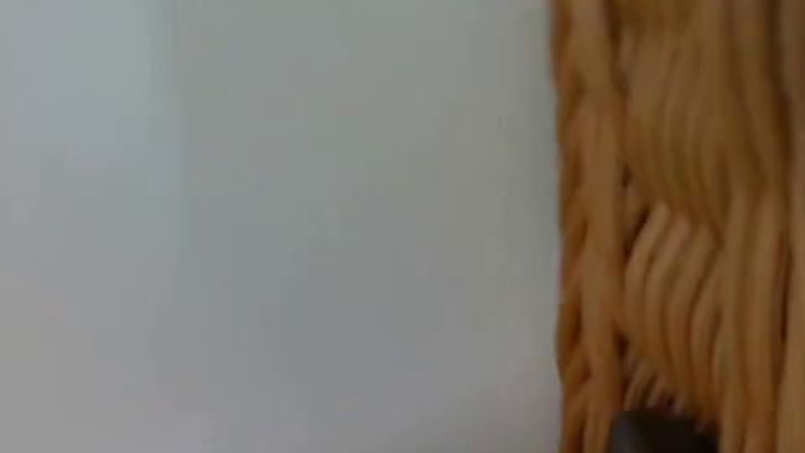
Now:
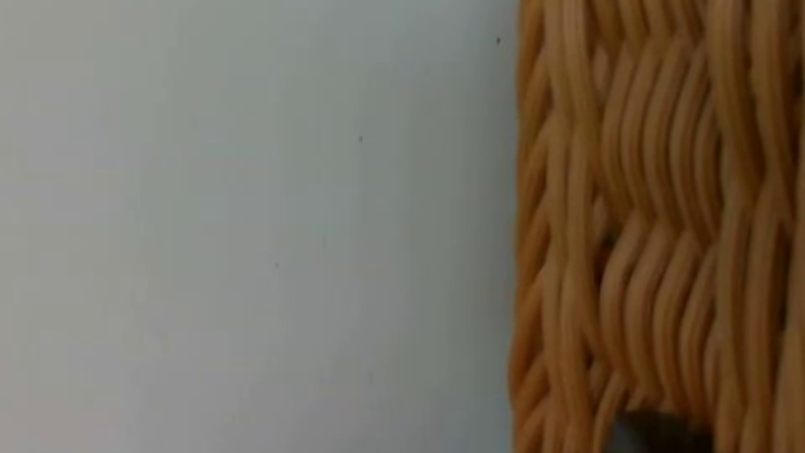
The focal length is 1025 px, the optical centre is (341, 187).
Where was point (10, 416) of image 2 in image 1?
[80, 391]
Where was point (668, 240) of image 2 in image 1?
moved
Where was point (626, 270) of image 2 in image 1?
moved
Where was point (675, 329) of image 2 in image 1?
moved
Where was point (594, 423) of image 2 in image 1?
moved
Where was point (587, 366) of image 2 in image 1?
moved
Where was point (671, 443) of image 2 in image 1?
on the gripper
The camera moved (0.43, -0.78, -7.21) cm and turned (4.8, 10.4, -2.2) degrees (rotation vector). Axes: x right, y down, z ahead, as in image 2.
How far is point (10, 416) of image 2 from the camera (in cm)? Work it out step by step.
Match in image 1: (80, 391)
Lens distortion: small
Corrected for the turn = (80, 391) rotated by (-4.8, -10.4, 2.2) degrees = (-149, 485)
Shift in x = -149 - 10 = -159 px
Pixels from centre = -149 - 341 = -490 px
Depth = (focal length * move right - pixels from centre * move ahead) / shift = (1025 * 0.43 - (-490) * (-7.21)) / (-159) = (440.75 - 3532.9) / (-159) = -3092.15 / (-159) = 19.4 cm
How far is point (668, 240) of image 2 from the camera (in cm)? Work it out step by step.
Match in image 1: it moved, so can't triangulate
Depth by eye ≈ 11.3 cm
